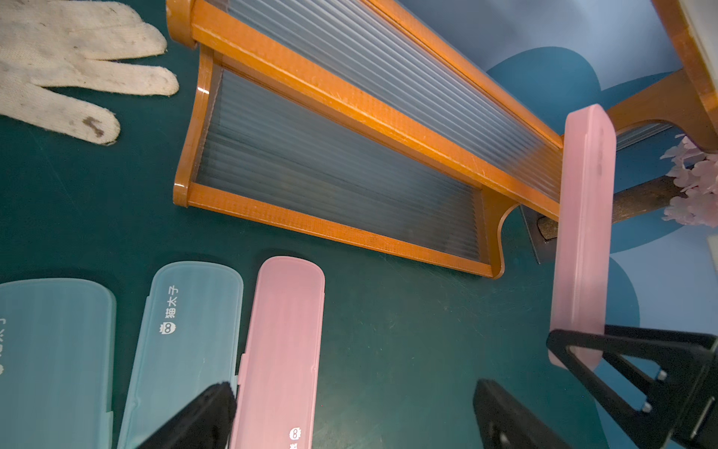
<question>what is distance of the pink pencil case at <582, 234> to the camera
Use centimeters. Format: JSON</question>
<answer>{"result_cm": 20.5}</answer>
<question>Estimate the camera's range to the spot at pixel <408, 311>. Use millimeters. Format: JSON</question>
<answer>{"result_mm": 358}</answer>
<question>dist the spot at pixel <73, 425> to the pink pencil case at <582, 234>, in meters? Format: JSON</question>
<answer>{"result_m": 0.410}</answer>
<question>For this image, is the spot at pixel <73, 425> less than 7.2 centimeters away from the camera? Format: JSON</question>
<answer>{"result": false}</answer>
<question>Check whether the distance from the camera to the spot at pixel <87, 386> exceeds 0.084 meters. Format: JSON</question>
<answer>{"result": true}</answer>
